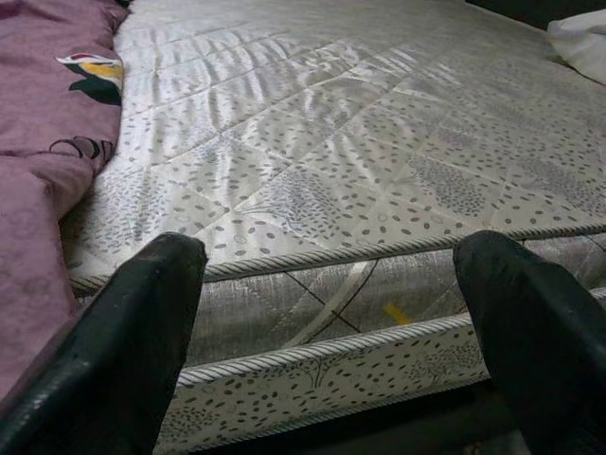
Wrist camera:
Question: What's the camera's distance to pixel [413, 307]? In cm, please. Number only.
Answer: 31.3

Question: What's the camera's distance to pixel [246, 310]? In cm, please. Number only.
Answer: 26.9

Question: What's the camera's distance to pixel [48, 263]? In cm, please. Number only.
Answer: 20.3

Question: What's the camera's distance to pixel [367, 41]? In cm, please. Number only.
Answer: 83.9

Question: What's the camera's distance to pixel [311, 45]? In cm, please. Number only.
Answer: 75.1

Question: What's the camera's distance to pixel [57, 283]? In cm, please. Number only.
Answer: 20.3

